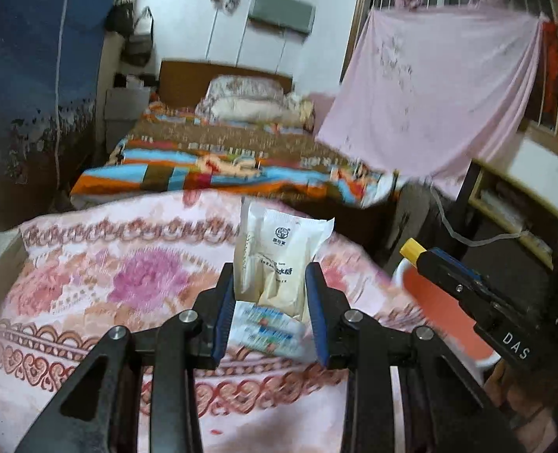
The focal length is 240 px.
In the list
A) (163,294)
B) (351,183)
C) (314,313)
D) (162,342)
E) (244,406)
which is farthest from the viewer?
(351,183)

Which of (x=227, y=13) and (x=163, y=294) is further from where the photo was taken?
(x=227, y=13)

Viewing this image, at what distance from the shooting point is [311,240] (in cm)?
14.0

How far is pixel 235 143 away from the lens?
3.946 feet

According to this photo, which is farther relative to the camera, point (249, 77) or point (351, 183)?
point (249, 77)

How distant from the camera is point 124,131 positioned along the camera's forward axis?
162.7cm

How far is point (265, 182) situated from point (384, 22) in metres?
1.62

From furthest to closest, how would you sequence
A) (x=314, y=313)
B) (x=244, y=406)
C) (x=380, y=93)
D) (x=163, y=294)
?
(x=380, y=93) → (x=163, y=294) → (x=244, y=406) → (x=314, y=313)

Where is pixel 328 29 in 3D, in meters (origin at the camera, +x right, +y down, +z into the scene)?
(0.505, -1.892, 1.724)

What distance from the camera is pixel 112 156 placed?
74.0 centimetres

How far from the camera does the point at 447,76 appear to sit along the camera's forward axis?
0.86 metres

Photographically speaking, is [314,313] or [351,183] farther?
[351,183]

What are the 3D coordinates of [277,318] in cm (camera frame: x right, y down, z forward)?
(-0.1, 7.9, 19.6)

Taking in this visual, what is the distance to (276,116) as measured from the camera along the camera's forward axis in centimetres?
192.4

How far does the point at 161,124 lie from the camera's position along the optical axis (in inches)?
51.90

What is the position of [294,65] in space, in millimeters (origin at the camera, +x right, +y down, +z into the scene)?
(186, -1784, 2255)

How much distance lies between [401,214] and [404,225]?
0.162ft

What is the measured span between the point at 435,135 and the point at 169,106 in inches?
87.26

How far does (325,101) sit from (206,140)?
127.4 cm

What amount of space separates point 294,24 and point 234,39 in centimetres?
67.8

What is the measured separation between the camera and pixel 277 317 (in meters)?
0.20

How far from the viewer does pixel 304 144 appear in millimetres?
1502

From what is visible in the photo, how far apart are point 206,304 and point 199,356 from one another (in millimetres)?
27
